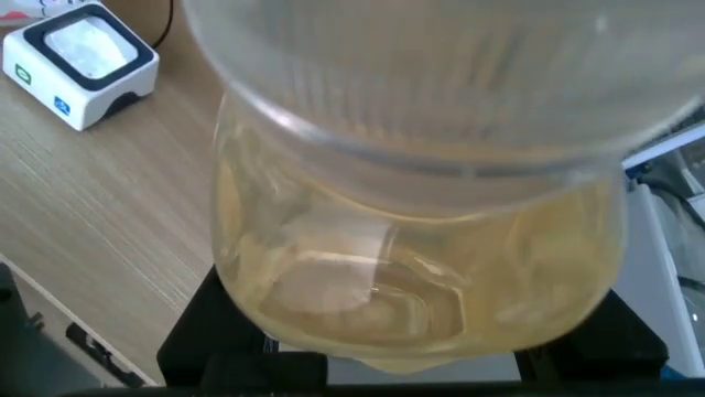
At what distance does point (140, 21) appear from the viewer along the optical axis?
20.49 inches

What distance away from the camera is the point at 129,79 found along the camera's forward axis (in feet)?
1.36

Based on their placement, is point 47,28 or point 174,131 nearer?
point 47,28

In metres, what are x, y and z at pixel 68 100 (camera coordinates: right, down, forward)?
(-0.300, -0.101, 0.382)

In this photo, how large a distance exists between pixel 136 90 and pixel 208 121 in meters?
0.10

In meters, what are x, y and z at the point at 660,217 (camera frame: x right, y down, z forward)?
(1.770, 0.125, 2.046)

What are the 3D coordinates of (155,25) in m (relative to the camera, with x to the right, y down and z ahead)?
(-0.288, -0.252, 0.532)

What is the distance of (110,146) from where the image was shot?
0.43m

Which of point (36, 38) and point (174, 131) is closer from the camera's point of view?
point (36, 38)

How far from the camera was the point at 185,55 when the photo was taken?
54.6 centimetres

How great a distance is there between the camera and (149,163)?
1.461ft

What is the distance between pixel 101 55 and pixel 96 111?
63 millimetres

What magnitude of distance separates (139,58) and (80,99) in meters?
0.08

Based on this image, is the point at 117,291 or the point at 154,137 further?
the point at 154,137

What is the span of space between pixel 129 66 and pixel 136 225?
0.18 metres

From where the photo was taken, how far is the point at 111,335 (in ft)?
1.16

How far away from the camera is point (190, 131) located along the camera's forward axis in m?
0.49

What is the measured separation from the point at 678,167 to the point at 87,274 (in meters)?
2.97

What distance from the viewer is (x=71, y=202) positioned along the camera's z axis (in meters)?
0.38

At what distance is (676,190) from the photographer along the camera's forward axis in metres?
2.27
